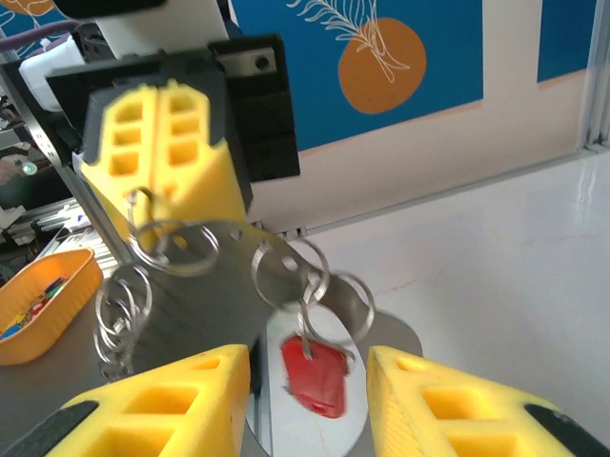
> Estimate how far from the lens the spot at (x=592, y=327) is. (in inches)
It's roughly 16.2in from the lens.
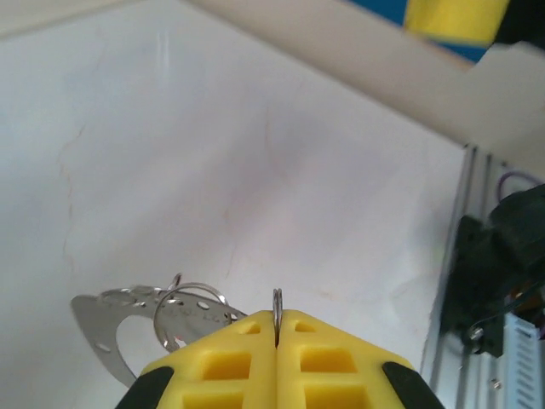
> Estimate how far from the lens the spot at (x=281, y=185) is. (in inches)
It's roughly 17.8in from the lens.
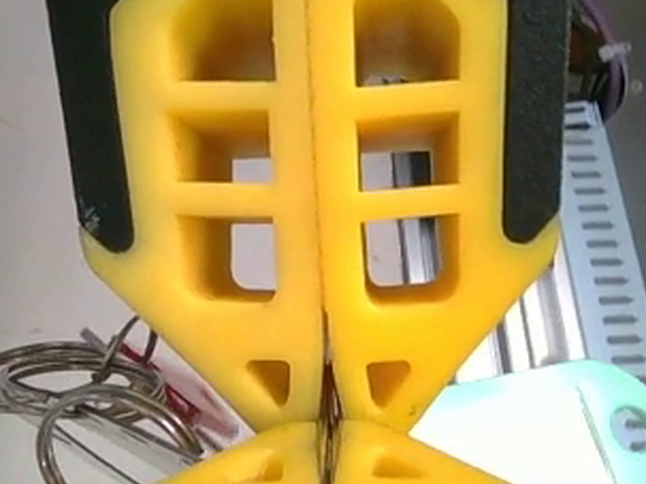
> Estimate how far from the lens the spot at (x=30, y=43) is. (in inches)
It's roughly 20.0in from the lens.
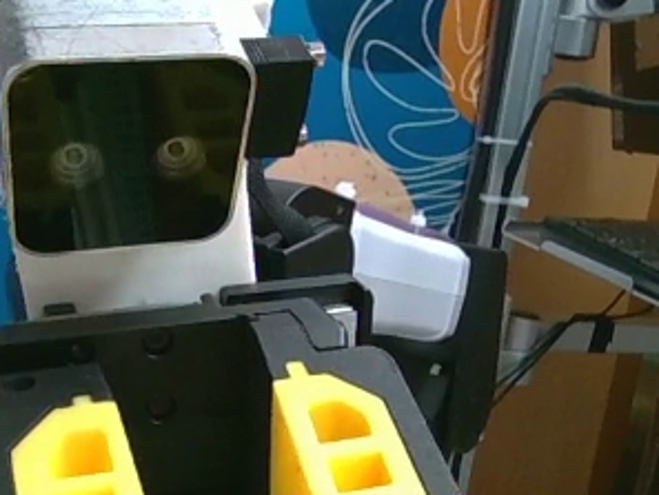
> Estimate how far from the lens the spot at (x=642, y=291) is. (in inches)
It's roughly 25.4in from the lens.
